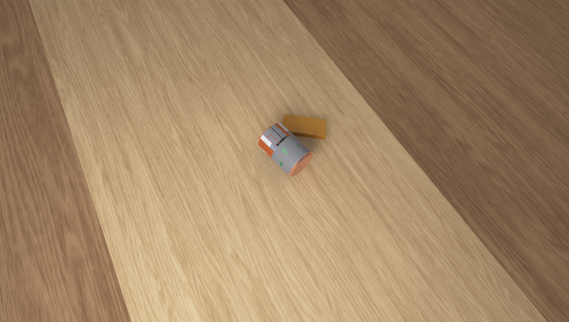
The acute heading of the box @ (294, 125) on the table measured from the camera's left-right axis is 4°.
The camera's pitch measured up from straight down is 30°.
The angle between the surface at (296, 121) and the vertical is 90°.
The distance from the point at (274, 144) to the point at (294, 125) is 11.8 cm.
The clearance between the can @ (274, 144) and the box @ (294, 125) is 1.2 cm.
